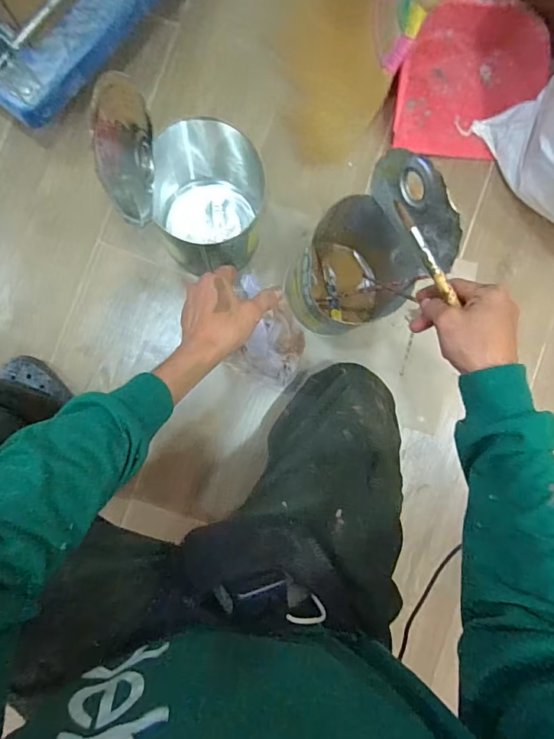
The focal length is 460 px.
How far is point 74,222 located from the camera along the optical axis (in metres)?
0.780

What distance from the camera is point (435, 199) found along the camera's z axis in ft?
1.638

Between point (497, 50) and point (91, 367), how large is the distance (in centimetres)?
89.5

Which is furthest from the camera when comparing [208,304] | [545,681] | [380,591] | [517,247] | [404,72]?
[517,247]

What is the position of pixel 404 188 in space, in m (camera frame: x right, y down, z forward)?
(0.148, -0.210, 0.534)

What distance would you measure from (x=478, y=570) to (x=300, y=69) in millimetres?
839

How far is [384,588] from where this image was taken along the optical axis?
52.1 cm

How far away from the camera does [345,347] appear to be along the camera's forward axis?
80.9 cm

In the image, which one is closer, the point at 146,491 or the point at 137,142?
the point at 137,142

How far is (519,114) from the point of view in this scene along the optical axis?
2.603ft

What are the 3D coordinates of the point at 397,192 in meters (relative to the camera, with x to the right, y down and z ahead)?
(0.143, -0.210, 0.545)

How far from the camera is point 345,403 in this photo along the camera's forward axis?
2.171 feet

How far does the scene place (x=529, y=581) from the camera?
0.370 meters

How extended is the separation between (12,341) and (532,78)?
3.323 ft

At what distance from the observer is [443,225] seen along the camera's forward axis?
51.1 centimetres

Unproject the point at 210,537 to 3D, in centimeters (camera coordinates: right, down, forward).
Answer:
(-7.5, 18.9, 50.8)

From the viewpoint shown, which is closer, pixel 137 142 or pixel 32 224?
pixel 137 142

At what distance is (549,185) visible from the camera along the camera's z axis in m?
0.742

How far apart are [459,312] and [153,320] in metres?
0.525

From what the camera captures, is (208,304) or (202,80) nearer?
(208,304)

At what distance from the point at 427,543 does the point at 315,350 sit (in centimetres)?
39.9

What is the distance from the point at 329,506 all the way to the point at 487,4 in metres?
0.849

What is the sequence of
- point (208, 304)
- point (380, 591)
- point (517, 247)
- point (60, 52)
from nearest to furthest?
point (208, 304), point (380, 591), point (60, 52), point (517, 247)
